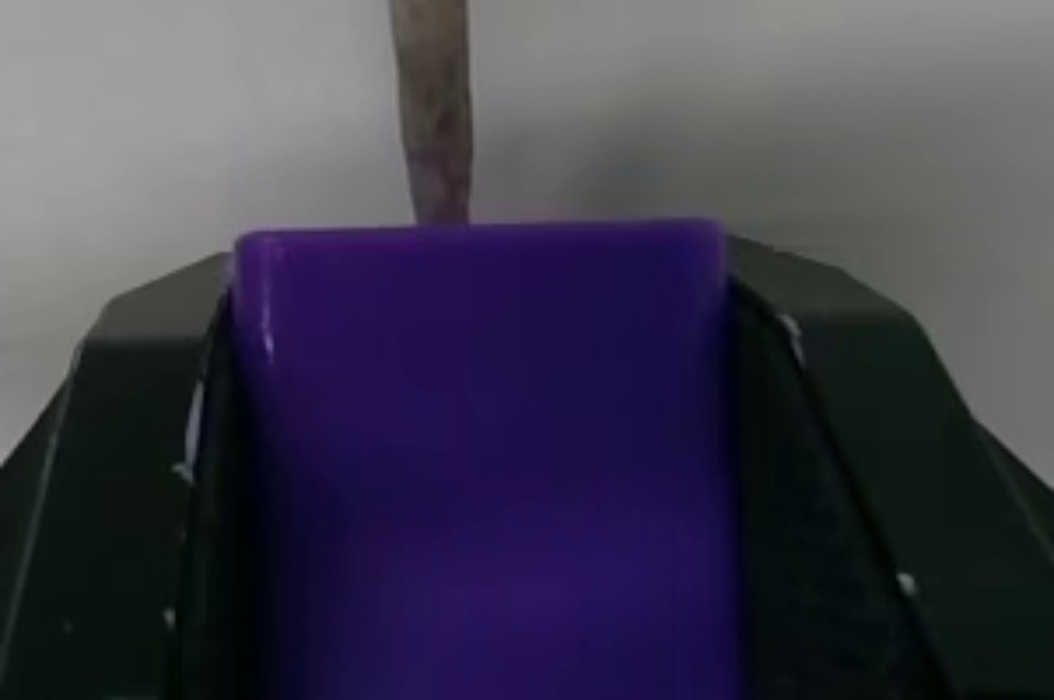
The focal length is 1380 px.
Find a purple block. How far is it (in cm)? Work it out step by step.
Position in the image: (491, 404)
Edges: (256, 490), (732, 474)
Apparent size = √((732 - 256)² + (490 - 474)²) = 476 px
Actual size ≈ 2.6 cm
Distance = focal length × actual size / apparent size = 1380 × 2.6 / 476 = 7.5 cm
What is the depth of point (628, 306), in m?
0.08
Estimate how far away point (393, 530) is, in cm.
7.6
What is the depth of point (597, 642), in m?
0.07
